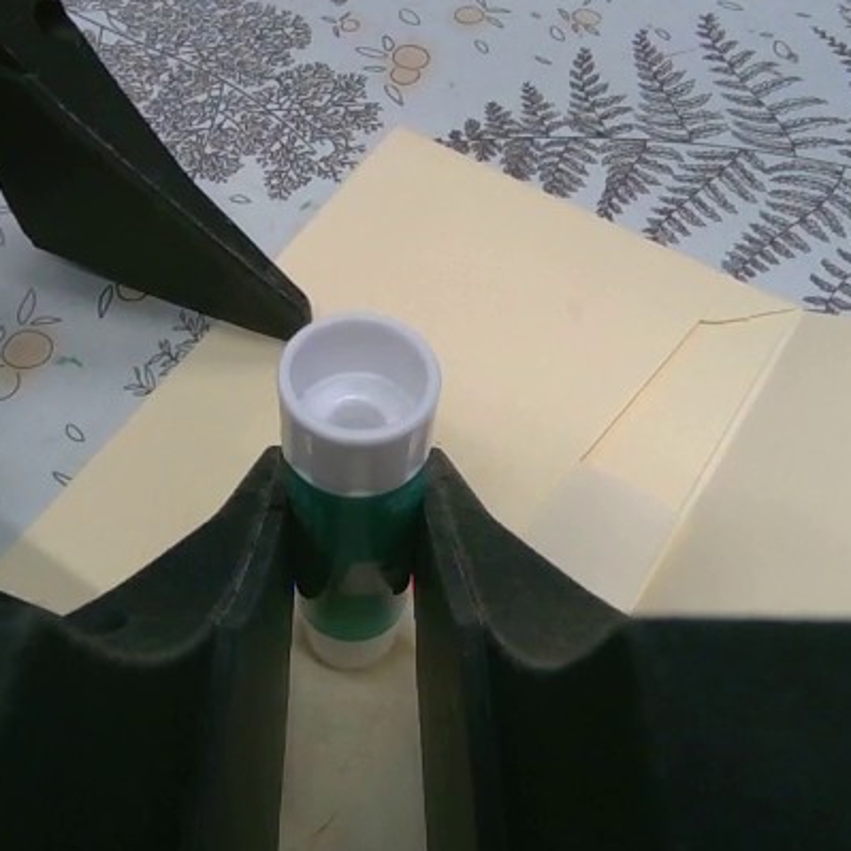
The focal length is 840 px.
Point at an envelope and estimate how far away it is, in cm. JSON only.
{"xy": [679, 431], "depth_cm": 17.4}
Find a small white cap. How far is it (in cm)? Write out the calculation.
Position in the image: (357, 372)
Edge pixels: (359, 314), (359, 493)
Size in the image = 493 - 314 = 179 px
Real size ~ 2.2 cm
Distance from the camera = focal length * real size / size in the image = 840 * 2.2 / 179 = 10.3 cm
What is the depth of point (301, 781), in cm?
14.7
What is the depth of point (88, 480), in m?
0.181
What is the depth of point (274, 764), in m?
0.108
